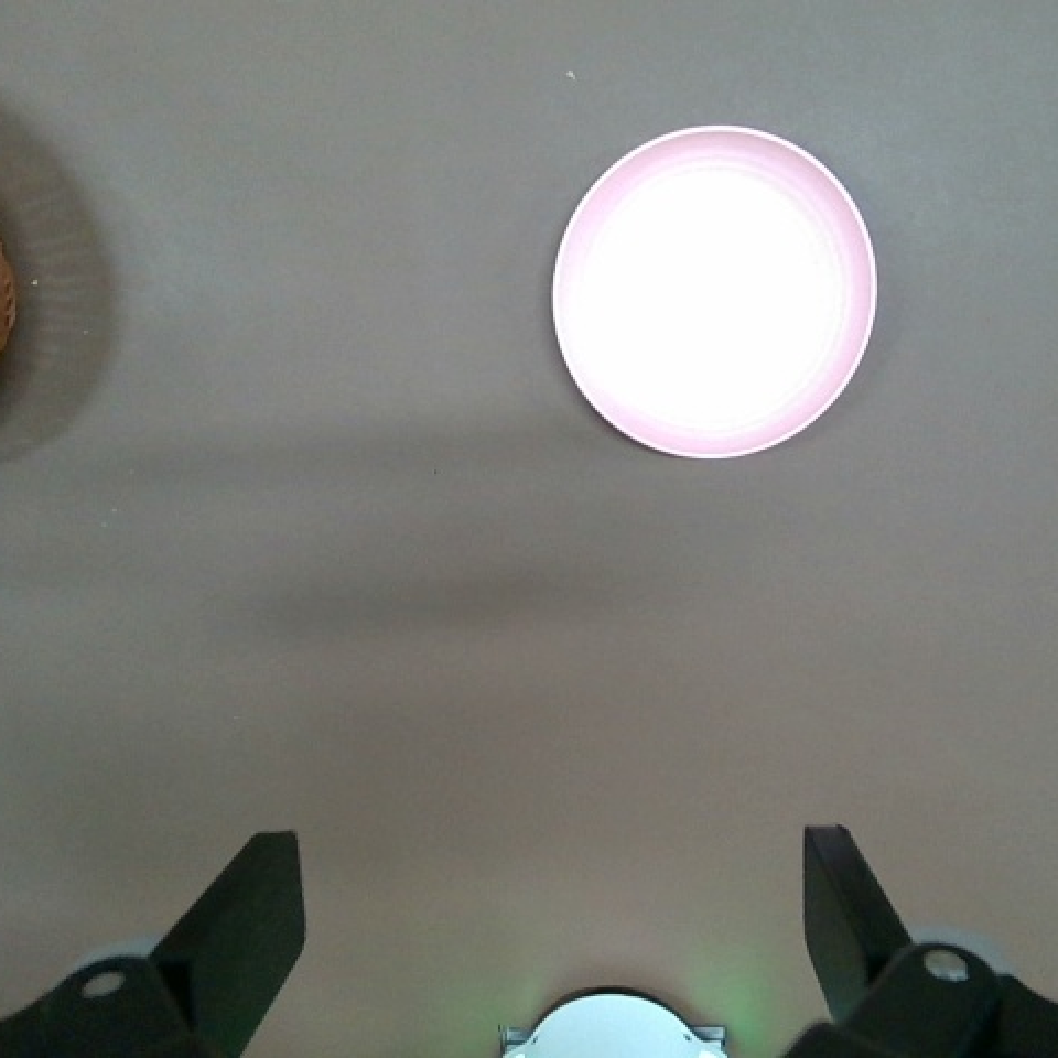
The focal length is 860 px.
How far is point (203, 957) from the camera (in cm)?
11.4
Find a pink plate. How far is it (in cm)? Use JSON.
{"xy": [715, 265], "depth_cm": 53.1}
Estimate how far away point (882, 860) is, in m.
0.63
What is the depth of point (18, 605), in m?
0.62
